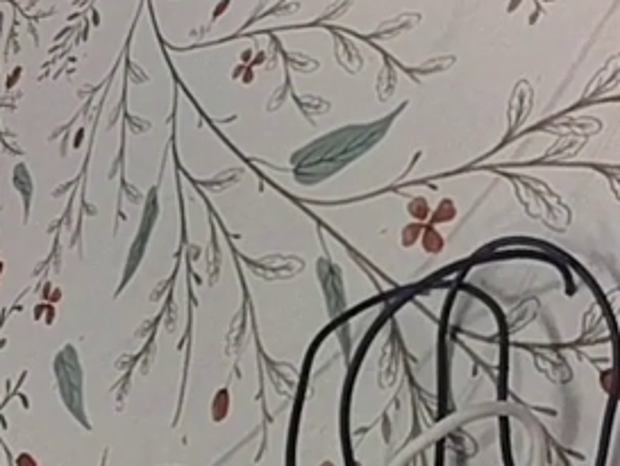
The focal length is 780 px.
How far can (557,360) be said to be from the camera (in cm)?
14.5

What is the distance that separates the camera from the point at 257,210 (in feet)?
0.678

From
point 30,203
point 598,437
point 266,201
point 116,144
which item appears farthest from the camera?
point 30,203

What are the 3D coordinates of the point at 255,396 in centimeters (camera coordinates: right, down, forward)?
(-1.3, 4.0, 18.6)

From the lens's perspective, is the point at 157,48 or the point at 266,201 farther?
the point at 157,48

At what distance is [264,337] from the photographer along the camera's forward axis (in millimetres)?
190

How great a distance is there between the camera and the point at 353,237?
18.5 cm

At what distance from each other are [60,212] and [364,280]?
13.3 cm

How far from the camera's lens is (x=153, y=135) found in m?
0.246

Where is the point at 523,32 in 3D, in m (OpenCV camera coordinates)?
(0.051, -0.048, 0.177)

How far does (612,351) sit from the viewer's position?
0.139m

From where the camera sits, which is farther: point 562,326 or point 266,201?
point 266,201

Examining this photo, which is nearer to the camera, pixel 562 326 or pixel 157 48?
pixel 562 326

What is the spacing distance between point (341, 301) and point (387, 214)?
0.023m

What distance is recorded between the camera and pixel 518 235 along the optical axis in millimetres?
160

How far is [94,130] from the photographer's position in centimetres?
26.9

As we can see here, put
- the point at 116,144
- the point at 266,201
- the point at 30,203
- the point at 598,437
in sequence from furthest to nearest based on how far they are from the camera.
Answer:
the point at 30,203 > the point at 116,144 > the point at 266,201 > the point at 598,437

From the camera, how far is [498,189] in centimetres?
16.6

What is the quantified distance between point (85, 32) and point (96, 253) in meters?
0.108

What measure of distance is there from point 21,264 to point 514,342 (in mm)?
187

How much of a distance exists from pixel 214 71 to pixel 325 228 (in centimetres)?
7.7

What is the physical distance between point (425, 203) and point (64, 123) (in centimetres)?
16.5

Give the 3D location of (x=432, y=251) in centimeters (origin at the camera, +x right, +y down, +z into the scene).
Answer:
(2.7, 0.4, 17.1)
